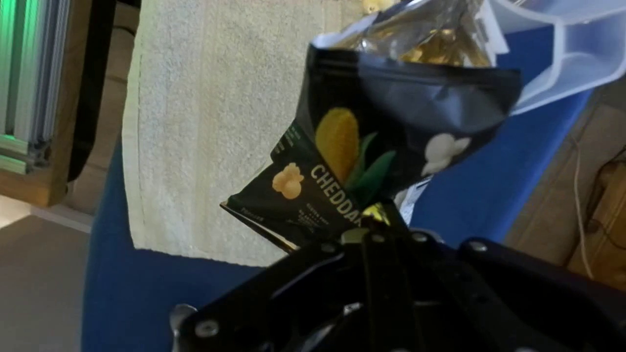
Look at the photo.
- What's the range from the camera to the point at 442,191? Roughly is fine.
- 0.31 metres.
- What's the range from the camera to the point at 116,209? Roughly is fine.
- 0.32 metres.
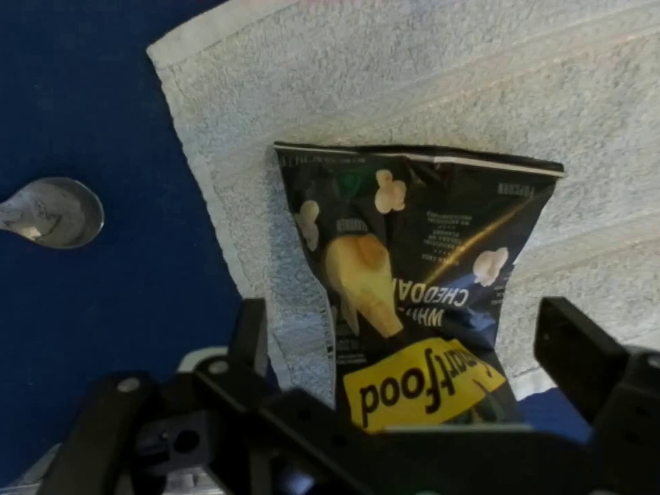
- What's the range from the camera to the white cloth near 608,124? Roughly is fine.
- 0.23 metres.
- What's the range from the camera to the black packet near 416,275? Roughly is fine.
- 0.21 metres.
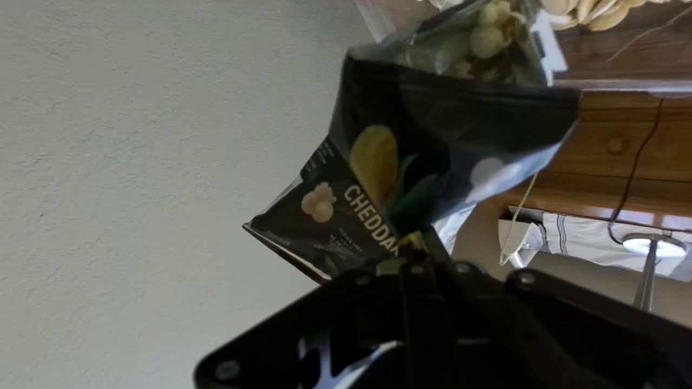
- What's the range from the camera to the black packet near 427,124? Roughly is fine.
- 0.13 metres.
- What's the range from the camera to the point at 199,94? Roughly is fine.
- 0.59 metres.
